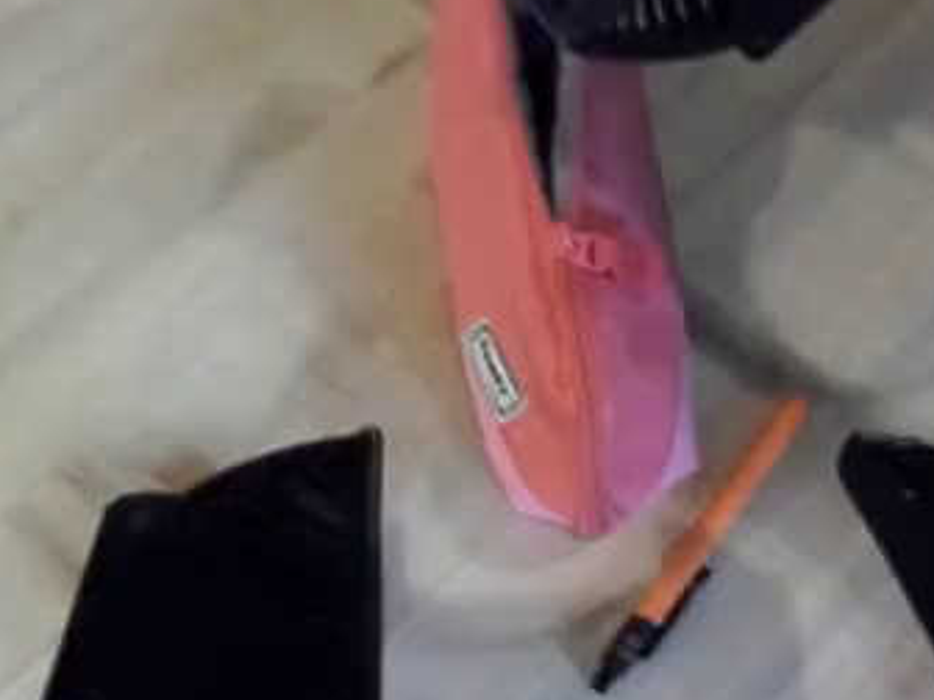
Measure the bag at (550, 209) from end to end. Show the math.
Real size ~ 18.7 cm
Edge pixels: (518, 18), (605, 530)
Apparent size = sqrt((605 - 518)**2 + (530 - 18)**2) = 519 px
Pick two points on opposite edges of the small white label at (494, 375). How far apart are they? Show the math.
Real size ~ 3.8 cm
Edge pixels: (470, 326), (515, 416)
Apparent size = sqrt((515 - 470)**2 + (416 - 326)**2) = 101 px
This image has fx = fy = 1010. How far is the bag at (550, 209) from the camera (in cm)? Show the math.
Distance from the camera = focal length * real size / apparent size = 1010 * 18.7 / 519 = 36.4 cm
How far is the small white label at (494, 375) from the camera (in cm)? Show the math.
Distance from the camera = focal length * real size / apparent size = 1010 * 3.8 / 101 = 38.0 cm
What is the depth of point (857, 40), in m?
0.460
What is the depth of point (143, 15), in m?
0.468
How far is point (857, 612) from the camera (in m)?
0.390
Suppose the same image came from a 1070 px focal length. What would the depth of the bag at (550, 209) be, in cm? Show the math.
Distance from the camera = focal length * real size / apparent size = 1070 * 18.7 / 519 = 38.6 cm
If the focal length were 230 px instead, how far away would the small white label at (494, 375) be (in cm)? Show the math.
Distance from the camera = focal length * real size / apparent size = 230 * 3.8 / 101 = 8.7 cm
